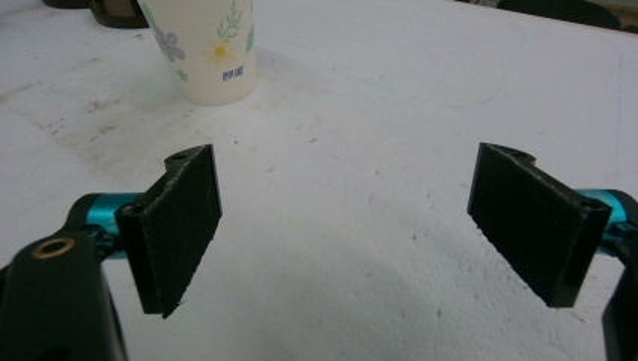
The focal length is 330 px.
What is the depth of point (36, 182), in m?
0.165
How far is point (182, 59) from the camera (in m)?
0.189
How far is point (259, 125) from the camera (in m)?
0.198
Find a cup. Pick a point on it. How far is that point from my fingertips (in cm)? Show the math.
Where the fingertips would meet: pixel (344, 205), depth ≈ 11.2 cm
Cup: pixel (202, 27), depth ≈ 17.6 cm
Ahead = object depth - fingertip depth = 17.6 - 11.2 = 6.4 cm
Right of the fingertips ≈ -7.1 cm
Down from the fingertips ≈ -9.1 cm
Total distance = √(ahead² + right² + down²) = √(6.4² + (-7.1)² + (-9.1)²) = 13.2 cm
